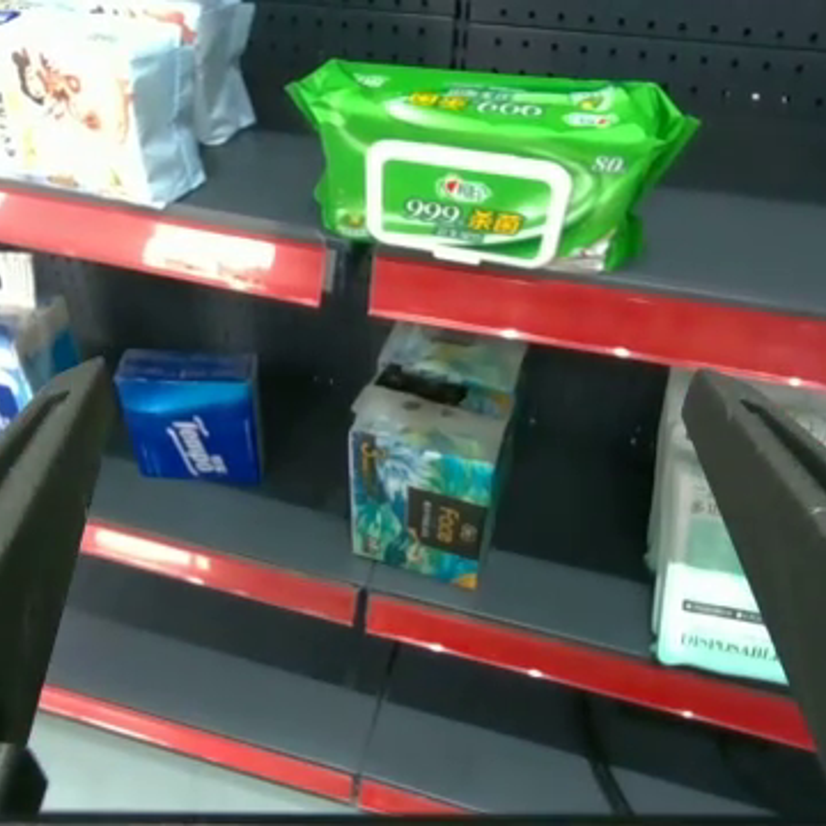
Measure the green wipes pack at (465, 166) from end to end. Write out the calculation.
Actual size ~ 18.5 cm
Opposite edges: (326, 156), (656, 180)
Size in the image = sqrt((656 - 326)**2 + (180 - 156)**2) = 331 px
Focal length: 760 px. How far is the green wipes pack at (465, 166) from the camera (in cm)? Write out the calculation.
Distance from the camera = focal length * actual size / size in the image = 760 * 18.5 / 331 = 42.5 cm
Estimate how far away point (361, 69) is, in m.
0.453
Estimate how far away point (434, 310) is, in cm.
49.3
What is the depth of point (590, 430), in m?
0.913
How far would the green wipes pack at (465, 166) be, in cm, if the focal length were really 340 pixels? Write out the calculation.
Distance from the camera = focal length * actual size / size in the image = 340 * 18.5 / 331 = 19.0 cm
